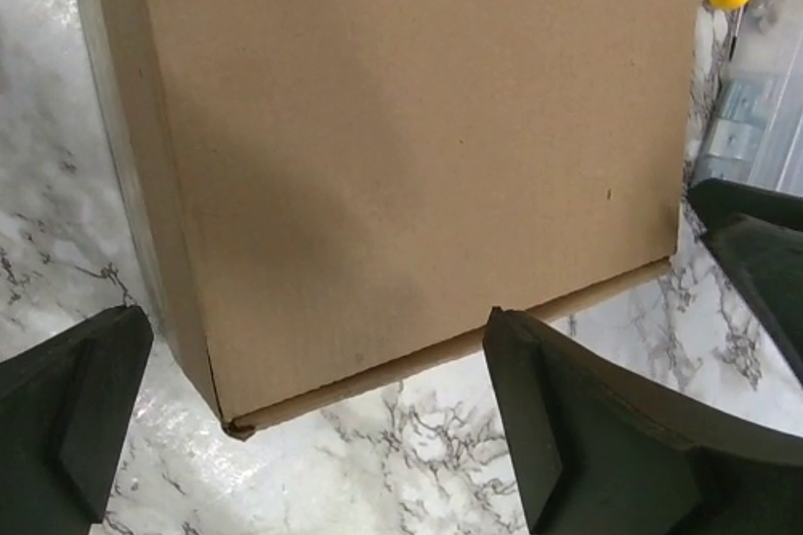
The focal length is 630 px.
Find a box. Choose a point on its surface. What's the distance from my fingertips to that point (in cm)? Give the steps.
Where the fingertips would meet: pixel (314, 322), depth ≈ 14.9 cm
Box: pixel (403, 92), depth ≈ 16.5 cm
Ahead = object depth - fingertip depth = 16.5 - 14.9 = 1.6 cm
Right of the fingertips ≈ 2.2 cm
Down from the fingertips ≈ -5.9 cm
Straight-line distance = √(ahead² + right² + down²) = √(1.6² + 2.2² + (-5.9)²) = 6.5 cm
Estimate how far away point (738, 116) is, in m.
0.310
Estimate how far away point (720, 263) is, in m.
0.206
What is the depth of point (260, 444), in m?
0.250
